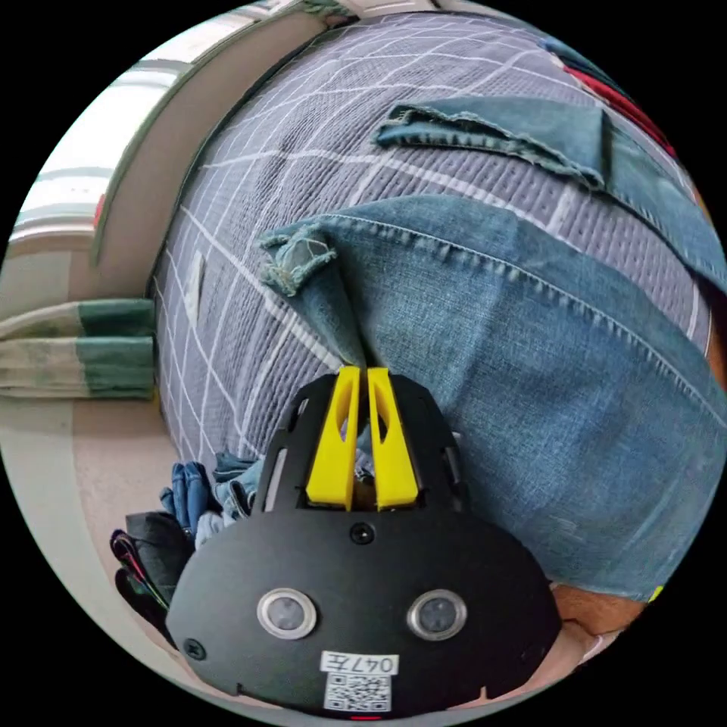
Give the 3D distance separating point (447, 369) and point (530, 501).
0.135 m.

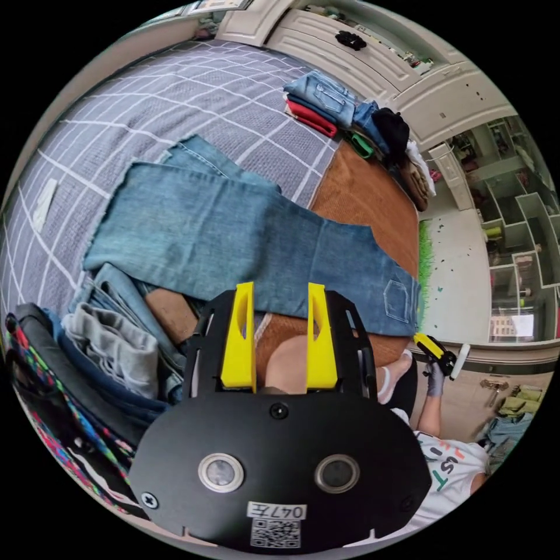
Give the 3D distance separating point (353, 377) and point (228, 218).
0.336 m.

